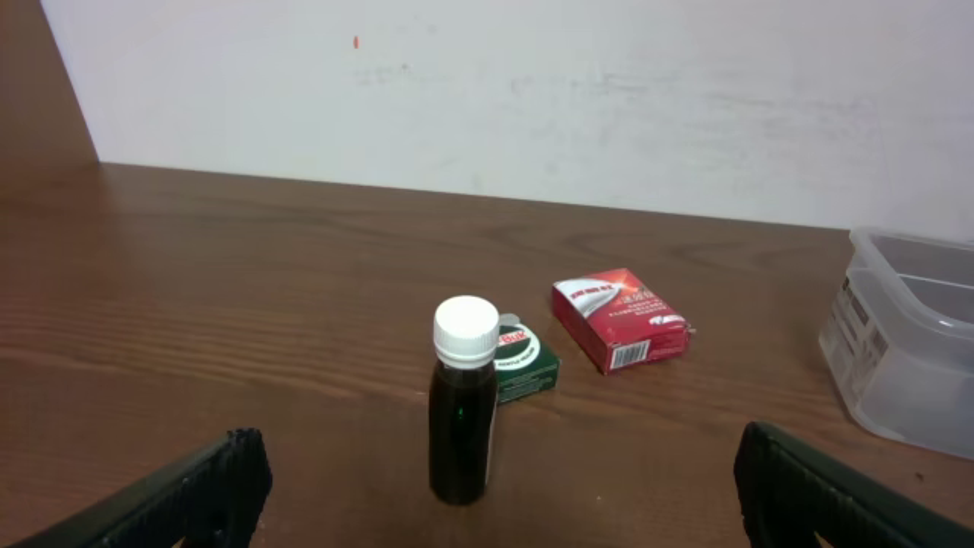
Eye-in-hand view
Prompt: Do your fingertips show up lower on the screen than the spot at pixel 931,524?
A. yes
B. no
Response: B.

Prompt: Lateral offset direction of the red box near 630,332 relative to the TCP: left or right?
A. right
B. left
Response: A.

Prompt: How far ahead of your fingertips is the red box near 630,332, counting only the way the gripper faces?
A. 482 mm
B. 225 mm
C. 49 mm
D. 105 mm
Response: B.

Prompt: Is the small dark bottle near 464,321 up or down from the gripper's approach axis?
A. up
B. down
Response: B.

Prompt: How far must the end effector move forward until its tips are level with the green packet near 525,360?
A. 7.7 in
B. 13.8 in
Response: A.

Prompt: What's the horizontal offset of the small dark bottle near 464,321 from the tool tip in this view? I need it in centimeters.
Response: Left: 1.0 cm

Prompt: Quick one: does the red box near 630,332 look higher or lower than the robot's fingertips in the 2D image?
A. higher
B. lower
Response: A.

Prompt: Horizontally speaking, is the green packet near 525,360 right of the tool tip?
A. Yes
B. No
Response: A.

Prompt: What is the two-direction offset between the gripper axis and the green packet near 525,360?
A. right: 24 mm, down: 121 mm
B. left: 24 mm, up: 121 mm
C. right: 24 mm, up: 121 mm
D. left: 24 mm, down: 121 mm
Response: A.

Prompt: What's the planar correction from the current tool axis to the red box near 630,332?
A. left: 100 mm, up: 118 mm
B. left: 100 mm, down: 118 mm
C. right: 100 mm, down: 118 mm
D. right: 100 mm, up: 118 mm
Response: C.

